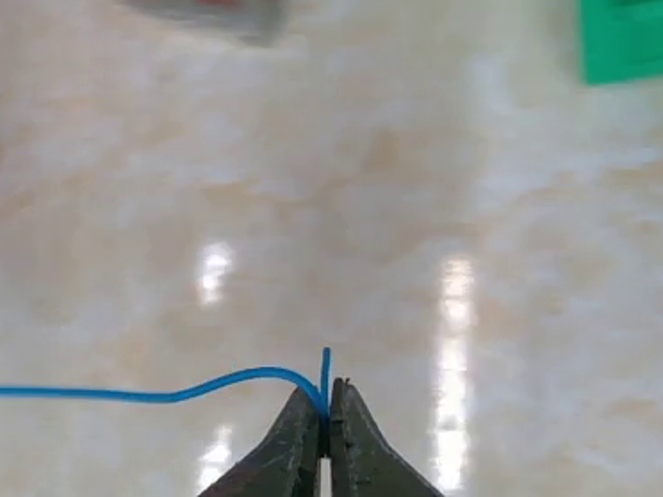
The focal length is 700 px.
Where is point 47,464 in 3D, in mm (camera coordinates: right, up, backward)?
(-152, -116, -367)

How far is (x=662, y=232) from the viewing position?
269 millimetres

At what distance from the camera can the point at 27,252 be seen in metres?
0.373

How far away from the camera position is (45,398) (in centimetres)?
36.8

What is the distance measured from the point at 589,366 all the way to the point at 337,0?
0.190 meters

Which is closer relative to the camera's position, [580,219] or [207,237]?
[580,219]

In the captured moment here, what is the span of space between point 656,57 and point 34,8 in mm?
302

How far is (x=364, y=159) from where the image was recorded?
1.020 feet

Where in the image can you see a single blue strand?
(43, 392)

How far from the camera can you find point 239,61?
1.091ft

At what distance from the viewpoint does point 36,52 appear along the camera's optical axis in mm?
373

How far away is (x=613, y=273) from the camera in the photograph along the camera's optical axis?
10.81 inches

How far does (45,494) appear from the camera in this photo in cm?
36.8

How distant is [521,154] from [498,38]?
4.9 cm

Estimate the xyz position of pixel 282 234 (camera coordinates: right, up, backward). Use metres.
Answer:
(-0.022, 0.006, -0.323)

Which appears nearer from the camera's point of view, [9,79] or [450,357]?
[450,357]

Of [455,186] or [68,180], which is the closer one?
[455,186]

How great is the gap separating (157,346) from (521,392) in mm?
176
